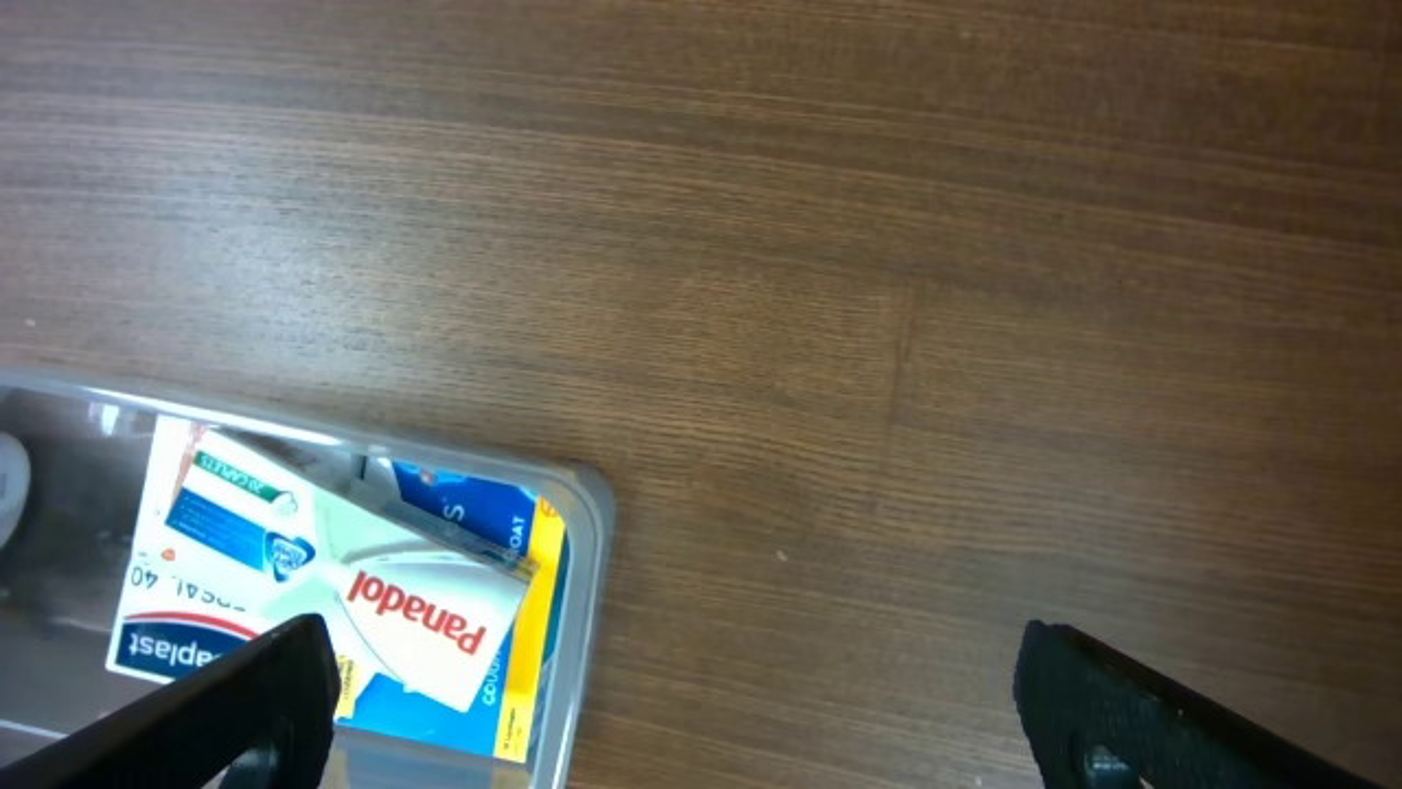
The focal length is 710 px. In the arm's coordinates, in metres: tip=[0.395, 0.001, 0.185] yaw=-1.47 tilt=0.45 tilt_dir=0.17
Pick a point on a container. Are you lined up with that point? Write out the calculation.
Container: at (79, 419)
Where the gripper would land: (712, 486)
Error right in the picture: about -0.283 m
Error up in the picture: about 0.025 m
Picture right, in the arm's axes = (cos(yaw), sin(yaw)) = (cos(-1.47), sin(-1.47)) = (0.101, -0.995)
Picture up, in the arm's axes = (-sin(yaw), cos(yaw)) = (0.995, 0.101)
Move = error right * picture right + error up * picture up = -0.283 * (0.101, -0.995) + 0.025 * (0.995, 0.101) = (-0.004, 0.284) m
Goal = tip + move = (0.395, 0.001) + (-0.004, 0.284) = (0.391, 0.285) m
Length of the move = sqrt((-0.004)^2 + 0.284^2) = 0.284 m
Lined up (within 0.02 m)? 0.284 >= 0.02, so no
